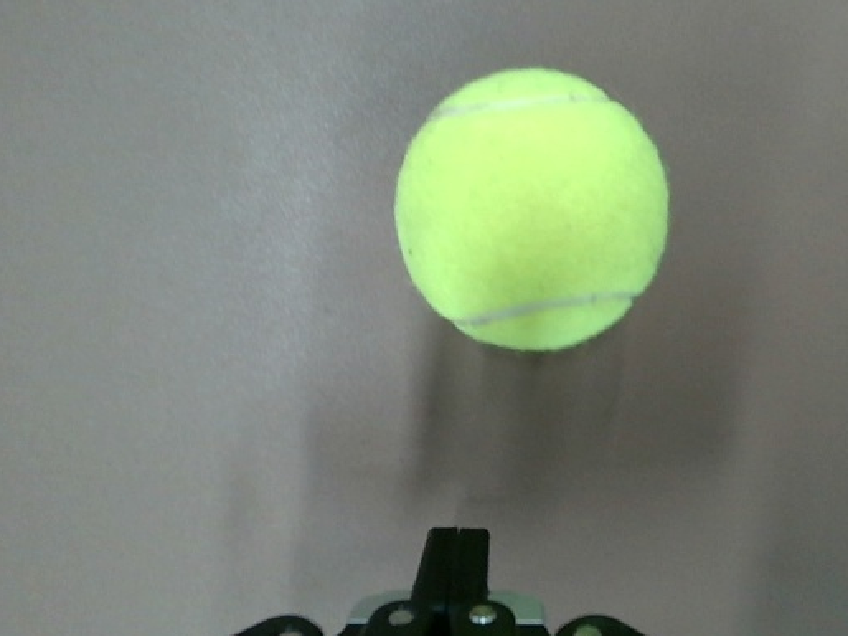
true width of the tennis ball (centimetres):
6.0
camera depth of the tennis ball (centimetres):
12.6
